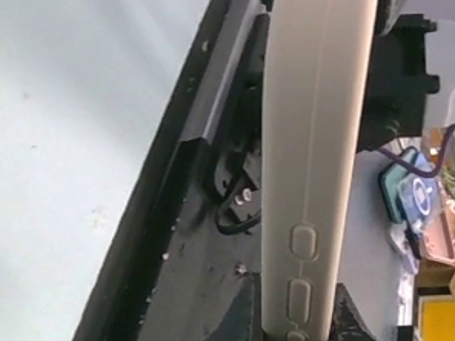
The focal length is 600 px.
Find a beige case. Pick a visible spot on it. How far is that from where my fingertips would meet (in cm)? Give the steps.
Where the fingertips would meet: at (294, 291), depth ≈ 14.9 cm
Beige case: at (322, 26), depth ≈ 7.2 cm
Ahead = object depth - fingertip depth = 7.2 - 14.9 = -7.7 cm
Right of the fingertips ≈ 0.4 cm
Down from the fingertips ≈ -4.1 cm
Distance = √(ahead² + right² + down²) = √((-7.7)² + 0.4² + (-4.1)²) = 8.7 cm
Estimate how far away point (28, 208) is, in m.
0.280
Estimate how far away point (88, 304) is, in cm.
31.3
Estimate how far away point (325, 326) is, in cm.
10.1
